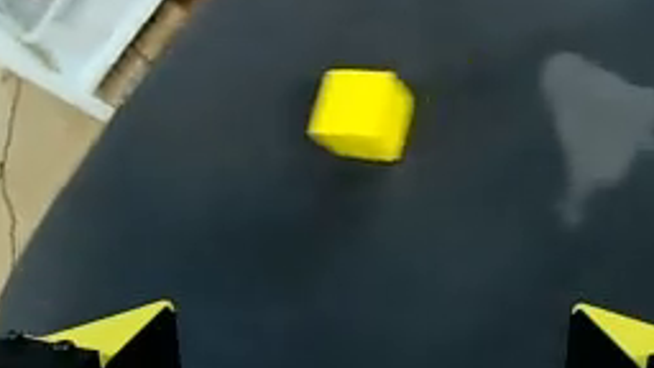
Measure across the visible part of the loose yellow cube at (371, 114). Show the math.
Physical size: about 4.5 cm
Edge pixels: (313, 103), (411, 123)
Size in the image = sqrt((411 - 313)^2 + (123 - 103)^2) = 100 px
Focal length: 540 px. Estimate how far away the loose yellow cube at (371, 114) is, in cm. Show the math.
Distance = focal length * physical size / size in the image = 540 * 4.5 / 100 = 24.3 cm
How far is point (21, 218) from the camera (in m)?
1.48
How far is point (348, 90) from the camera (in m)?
0.23
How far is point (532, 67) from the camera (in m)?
0.24
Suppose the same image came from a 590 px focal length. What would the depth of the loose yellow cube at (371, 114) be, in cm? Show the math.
Distance = focal length * physical size / size in the image = 590 * 4.5 / 100 = 26.6 cm
